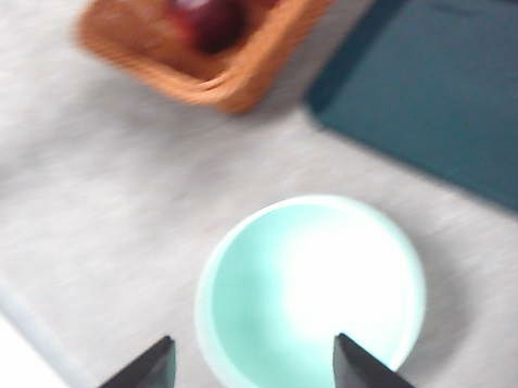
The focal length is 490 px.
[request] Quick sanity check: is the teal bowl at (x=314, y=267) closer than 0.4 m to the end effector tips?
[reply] yes
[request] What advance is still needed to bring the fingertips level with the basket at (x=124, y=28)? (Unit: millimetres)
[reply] 381
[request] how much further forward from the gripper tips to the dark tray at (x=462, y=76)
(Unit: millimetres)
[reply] 255
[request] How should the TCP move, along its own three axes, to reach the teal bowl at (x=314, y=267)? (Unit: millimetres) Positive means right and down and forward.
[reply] (41, 67, 190)
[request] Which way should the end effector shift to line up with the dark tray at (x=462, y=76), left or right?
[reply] right
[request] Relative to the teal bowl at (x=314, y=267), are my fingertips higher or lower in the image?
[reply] lower
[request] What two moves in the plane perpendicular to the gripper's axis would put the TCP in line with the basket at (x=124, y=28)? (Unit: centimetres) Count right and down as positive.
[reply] (-11.6, -8.4)
